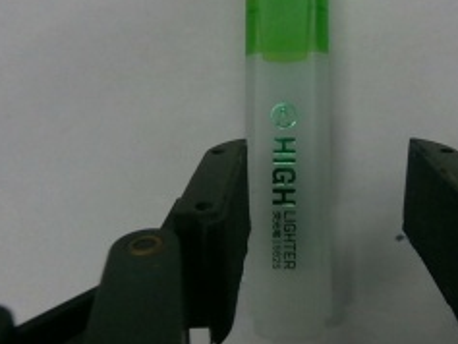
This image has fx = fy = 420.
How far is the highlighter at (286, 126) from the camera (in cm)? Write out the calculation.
Actual span ≈ 2.5 cm
Edge pixels: (246, 126), (329, 126)
Apparent span = 329 - 246 = 83 px
Depth = focal length * actual span / apparent span = 420 * 2.5 / 83 = 12.7 cm
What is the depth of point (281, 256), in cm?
12.3
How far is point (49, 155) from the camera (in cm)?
14.6
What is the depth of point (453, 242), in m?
0.080
